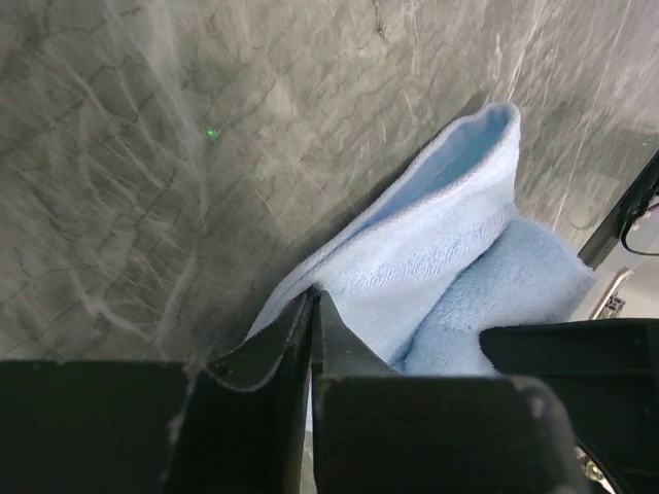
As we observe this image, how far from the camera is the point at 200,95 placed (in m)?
0.093

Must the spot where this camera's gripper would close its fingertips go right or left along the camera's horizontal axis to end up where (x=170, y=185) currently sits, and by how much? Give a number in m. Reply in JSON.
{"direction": "left", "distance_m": 0.033}

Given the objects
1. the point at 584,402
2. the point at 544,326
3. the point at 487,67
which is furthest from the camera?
the point at 544,326

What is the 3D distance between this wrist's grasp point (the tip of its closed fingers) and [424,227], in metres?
0.055

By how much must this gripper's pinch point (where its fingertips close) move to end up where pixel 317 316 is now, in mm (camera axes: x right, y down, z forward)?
(3, 1, -37)

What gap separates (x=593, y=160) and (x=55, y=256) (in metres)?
0.357

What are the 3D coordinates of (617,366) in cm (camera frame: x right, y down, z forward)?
(13.1, 5.3, 18.0)

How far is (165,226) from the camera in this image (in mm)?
102

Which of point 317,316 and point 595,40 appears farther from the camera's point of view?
point 595,40

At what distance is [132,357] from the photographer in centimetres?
11.5

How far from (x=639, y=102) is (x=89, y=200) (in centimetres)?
40.0

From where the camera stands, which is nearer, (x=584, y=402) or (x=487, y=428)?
(x=487, y=428)

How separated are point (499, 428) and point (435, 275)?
0.157 m

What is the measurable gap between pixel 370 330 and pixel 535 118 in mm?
143

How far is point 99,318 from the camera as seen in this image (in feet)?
0.336

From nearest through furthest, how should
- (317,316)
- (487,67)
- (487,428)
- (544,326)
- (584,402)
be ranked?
(487,428) → (317,316) → (487,67) → (584,402) → (544,326)

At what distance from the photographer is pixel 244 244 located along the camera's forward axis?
122 millimetres

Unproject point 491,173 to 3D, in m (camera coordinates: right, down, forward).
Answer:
(0.070, -0.032, 0.171)

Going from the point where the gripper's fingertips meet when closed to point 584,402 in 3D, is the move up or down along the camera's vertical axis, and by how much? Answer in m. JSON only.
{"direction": "down", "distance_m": 0.053}

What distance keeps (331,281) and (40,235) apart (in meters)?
0.089

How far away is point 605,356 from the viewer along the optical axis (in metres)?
0.184

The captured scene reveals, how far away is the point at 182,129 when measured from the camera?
0.307ft

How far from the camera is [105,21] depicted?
2.94 inches

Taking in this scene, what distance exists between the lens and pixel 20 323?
0.296 feet

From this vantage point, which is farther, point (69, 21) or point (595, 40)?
point (595, 40)

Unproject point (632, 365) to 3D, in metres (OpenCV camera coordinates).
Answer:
(0.135, 0.052, 0.177)

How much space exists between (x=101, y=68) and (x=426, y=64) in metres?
0.102
